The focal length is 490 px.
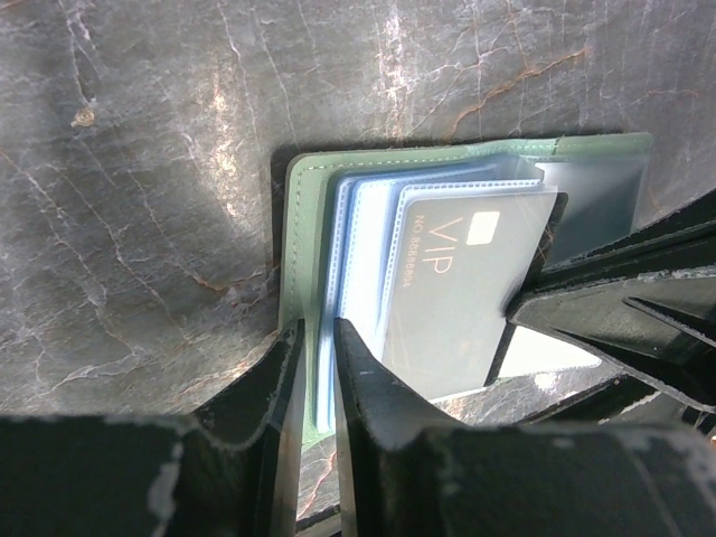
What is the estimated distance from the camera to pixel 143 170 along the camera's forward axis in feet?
0.359

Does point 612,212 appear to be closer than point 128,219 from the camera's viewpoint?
No

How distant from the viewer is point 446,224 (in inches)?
5.72

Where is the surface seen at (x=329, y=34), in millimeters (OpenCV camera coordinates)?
(-7, -59, 121)

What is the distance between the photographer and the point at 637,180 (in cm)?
20.2

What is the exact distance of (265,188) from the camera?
128 mm

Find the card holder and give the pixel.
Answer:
[302,213]

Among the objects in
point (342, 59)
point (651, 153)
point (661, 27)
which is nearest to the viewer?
point (342, 59)

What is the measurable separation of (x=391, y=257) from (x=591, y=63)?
10.5cm

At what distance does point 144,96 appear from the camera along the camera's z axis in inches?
4.08

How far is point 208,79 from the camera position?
109 millimetres

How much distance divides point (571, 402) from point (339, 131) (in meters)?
0.227

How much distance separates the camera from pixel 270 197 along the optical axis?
12.9cm

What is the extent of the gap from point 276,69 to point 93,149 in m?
0.047

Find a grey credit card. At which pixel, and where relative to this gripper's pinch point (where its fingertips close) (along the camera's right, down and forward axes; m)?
(455, 285), offset (0.044, -0.013, 0.010)

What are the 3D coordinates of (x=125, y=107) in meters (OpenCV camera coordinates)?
(-0.051, -0.035, 0.102)

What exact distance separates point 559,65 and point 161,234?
14.0cm

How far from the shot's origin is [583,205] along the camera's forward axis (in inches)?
7.40

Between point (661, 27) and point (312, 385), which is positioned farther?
point (661, 27)
